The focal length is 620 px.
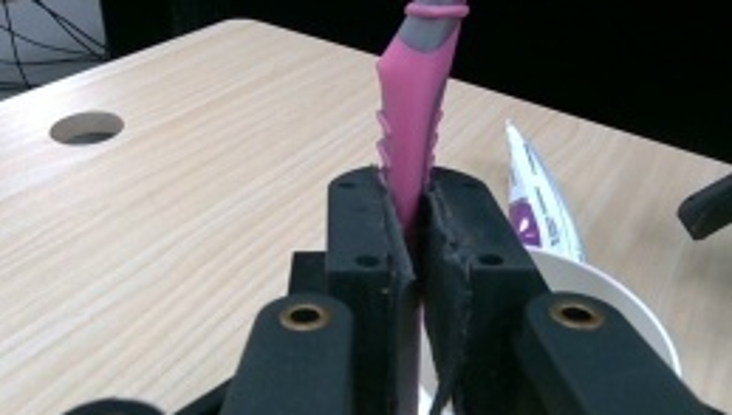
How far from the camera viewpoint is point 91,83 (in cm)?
48.4

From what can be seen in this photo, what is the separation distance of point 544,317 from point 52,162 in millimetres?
387

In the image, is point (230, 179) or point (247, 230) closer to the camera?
point (247, 230)

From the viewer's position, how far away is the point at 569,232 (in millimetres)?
322

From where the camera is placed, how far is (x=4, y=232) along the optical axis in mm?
328

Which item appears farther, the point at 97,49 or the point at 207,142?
the point at 97,49

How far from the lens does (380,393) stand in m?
0.082

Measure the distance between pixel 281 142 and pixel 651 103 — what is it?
1.812 feet

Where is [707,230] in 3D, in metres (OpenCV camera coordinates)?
(0.186, 0.012, 0.338)

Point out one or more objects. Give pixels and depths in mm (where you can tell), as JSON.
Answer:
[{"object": "toothbrush", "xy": [419, 105], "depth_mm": 95}, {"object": "mug", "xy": [634, 309]}]

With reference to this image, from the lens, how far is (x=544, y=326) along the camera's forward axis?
7.1 cm

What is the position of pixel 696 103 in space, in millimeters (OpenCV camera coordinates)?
(404, -128, 749)

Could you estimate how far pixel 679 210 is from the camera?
0.339 meters

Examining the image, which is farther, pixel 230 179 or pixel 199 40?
pixel 199 40

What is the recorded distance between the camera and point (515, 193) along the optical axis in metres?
0.359

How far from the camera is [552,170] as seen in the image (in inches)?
16.90

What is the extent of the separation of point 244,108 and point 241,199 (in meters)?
0.122
